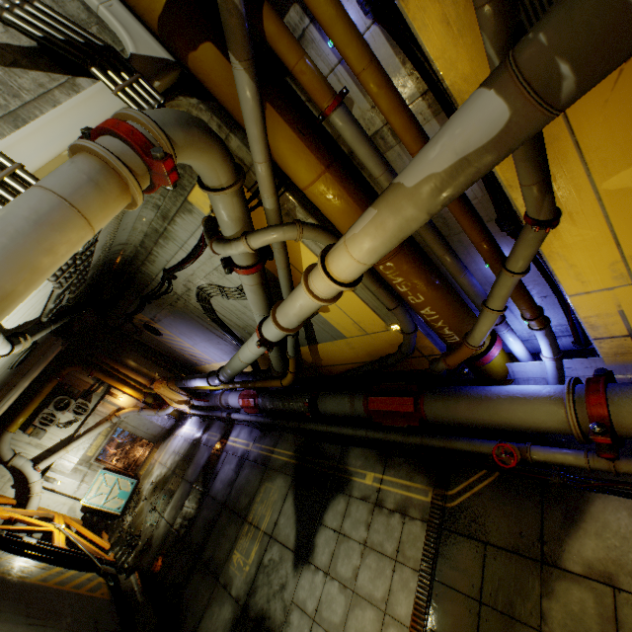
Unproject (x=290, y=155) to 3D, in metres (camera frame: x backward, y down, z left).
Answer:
(-3.89, -1.98, 0.31)

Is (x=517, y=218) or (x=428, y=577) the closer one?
(x=517, y=218)

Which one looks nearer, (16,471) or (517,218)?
(517,218)

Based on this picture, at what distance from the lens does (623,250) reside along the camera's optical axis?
3.57 metres

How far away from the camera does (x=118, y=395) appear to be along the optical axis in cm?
1761

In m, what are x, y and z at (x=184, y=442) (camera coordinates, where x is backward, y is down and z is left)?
(-16.14, 6.48, 6.73)

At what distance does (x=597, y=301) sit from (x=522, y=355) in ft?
5.84

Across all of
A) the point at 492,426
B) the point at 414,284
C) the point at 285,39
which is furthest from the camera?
the point at 492,426

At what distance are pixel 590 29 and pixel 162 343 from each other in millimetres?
15685

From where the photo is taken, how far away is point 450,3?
254 centimetres

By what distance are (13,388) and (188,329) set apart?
6.49m

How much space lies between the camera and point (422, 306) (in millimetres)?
5230

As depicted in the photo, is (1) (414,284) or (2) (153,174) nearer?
(2) (153,174)

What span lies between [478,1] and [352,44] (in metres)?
1.23

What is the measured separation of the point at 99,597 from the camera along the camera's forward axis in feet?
32.3

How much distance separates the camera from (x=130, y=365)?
1781 cm

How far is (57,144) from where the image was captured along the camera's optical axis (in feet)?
9.30

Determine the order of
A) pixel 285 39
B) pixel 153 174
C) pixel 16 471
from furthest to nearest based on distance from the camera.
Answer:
pixel 16 471, pixel 285 39, pixel 153 174

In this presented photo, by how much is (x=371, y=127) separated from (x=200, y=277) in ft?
18.2

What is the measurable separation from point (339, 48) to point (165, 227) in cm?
503

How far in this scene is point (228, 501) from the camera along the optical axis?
34.2ft

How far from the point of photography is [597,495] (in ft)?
14.4

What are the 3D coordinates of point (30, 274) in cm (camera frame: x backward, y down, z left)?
(-224, -30, 202)
